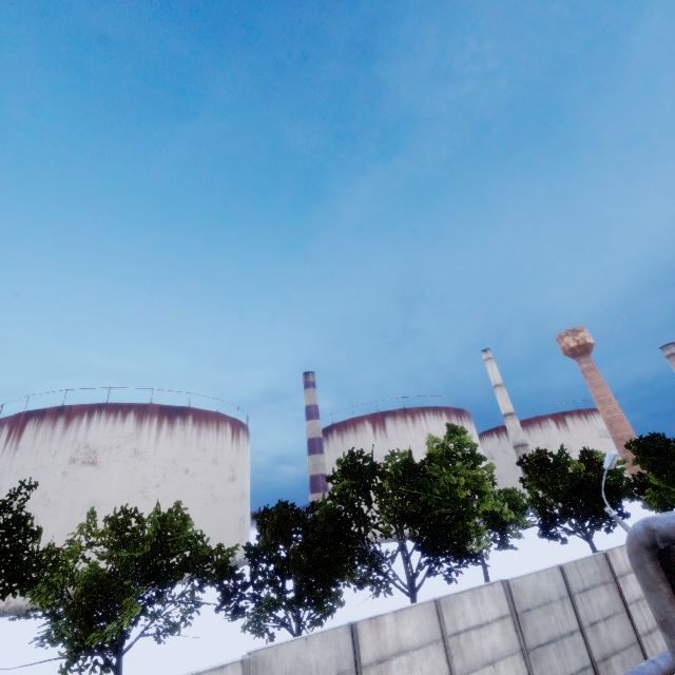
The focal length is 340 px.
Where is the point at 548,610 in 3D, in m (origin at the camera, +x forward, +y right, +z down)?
(11.63, 7.29, 9.40)

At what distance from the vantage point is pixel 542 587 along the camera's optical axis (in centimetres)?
1191

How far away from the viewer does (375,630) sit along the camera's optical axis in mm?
9312

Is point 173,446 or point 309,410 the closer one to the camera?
point 173,446

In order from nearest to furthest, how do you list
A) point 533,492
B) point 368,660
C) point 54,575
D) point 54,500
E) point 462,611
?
point 368,660 < point 462,611 < point 54,575 < point 533,492 < point 54,500

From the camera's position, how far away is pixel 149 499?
5956 cm

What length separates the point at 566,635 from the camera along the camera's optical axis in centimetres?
1150

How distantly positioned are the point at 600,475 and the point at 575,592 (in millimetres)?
10564

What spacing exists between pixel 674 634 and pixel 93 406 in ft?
252

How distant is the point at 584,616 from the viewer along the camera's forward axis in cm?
1212

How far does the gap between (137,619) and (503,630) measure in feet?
39.1

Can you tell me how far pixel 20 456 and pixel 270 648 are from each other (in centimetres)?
7417

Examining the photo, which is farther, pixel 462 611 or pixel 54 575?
pixel 54 575

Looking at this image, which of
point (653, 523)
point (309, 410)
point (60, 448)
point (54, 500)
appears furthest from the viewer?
point (309, 410)

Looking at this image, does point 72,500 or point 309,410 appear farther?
point 309,410

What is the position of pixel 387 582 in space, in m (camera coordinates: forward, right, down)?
(12.95, 1.92, 9.41)

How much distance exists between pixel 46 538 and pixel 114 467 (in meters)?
12.3

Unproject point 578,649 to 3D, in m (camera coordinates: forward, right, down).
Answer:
(11.45, 8.18, 10.58)

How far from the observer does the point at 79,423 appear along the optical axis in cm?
6106

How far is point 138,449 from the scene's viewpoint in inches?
2442

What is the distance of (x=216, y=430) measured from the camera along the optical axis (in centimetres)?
7431

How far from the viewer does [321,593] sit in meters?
12.5

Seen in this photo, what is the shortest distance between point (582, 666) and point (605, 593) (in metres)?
2.97
